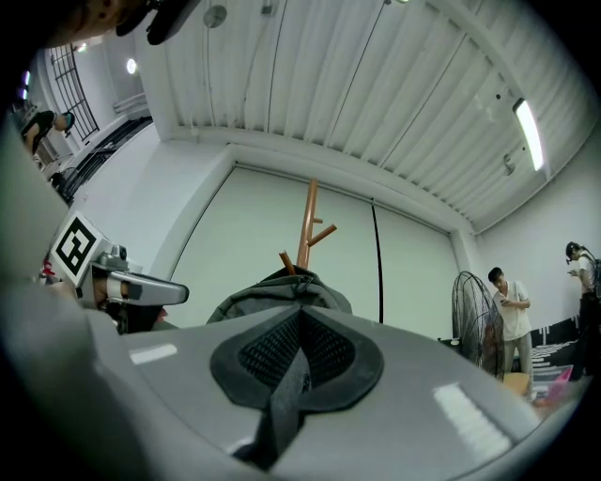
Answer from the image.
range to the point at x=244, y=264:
100.1 centimeters
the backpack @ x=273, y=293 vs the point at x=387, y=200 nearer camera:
the backpack @ x=273, y=293
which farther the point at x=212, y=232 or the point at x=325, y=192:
the point at x=325, y=192
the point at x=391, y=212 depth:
162.3 centimeters
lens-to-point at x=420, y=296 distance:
116.7 centimeters
